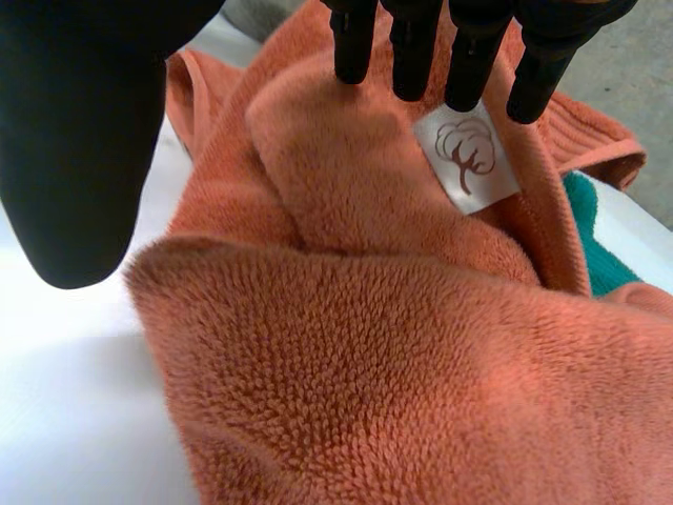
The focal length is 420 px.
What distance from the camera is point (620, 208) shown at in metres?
0.553

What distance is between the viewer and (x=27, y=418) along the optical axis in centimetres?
13.4

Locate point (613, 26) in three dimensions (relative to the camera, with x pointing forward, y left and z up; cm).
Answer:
(64.8, -44.3, 35.1)

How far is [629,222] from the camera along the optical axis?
51.6cm

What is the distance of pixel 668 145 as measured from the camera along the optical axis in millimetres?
594

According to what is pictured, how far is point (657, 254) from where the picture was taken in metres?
0.468

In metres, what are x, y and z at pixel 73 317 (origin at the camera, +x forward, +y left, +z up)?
(0.164, 0.103, -0.027)

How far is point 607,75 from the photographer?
25.84 inches

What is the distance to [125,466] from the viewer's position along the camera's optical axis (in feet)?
0.442

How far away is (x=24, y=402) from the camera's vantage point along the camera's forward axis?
0.137m

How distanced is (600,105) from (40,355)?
79.5 centimetres

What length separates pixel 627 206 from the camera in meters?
0.575

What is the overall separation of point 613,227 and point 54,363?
53.3 centimetres

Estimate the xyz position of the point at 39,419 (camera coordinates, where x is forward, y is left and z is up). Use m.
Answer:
(0.135, 0.096, -0.056)
